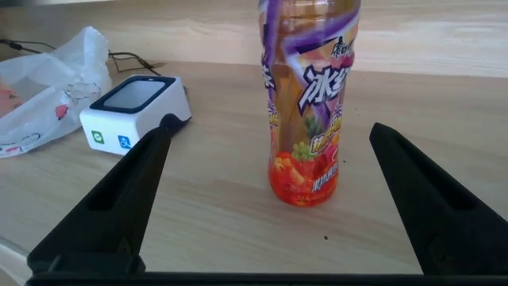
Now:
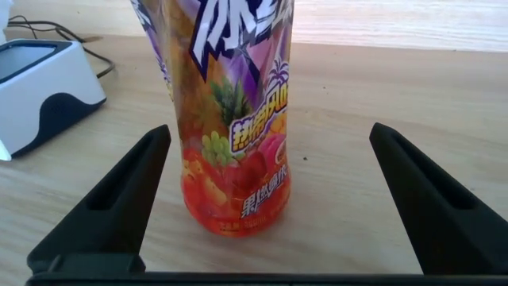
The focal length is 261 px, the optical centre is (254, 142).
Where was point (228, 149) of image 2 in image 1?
[309, 151]
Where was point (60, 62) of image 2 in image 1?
[170, 92]
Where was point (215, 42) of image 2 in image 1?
[311, 99]
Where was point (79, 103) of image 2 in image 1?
[177, 120]
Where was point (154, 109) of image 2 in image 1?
[227, 124]
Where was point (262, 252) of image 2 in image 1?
[321, 215]
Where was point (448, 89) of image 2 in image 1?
[456, 110]
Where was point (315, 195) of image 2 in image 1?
[352, 184]
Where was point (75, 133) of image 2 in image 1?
[176, 142]
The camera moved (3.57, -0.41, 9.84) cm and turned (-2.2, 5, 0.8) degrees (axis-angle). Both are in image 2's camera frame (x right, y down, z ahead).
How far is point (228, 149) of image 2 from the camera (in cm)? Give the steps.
Same point in image 1: (309, 151)
Lens distortion: small
With the camera's turn undone = (309, 151) rotated by (2.2, -5, -0.8) degrees = (286, 140)
Parallax in x = 286 - 228 = 58 px
Pixels from centre = 286 - 254 = 32 px
Depth = (focal length * move right - pixels from centre * move ahead) / parallax = (261 * 3.57 - 32 * 9.84) / 58 = (931.77 - 314.88) / 58 = 616.89 / 58 = 10.6 cm
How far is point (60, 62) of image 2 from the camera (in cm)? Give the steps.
Same point in image 1: (170, 92)
Lens distortion: small
With the camera's turn undone = (170, 92) rotated by (2.2, -5, -0.8) degrees = (142, 81)
Parallax in x = 142 - 60 = 82 px
Pixels from centre = 142 - 254 = -112 px
Depth = (focal length * move right - pixels from centre * move ahead) / parallax = (261 * 3.57 - (-112) * 9.84) / 82 = (931.77 - (-1102.08)) / 82 = 2033.85 / 82 = 24.8 cm
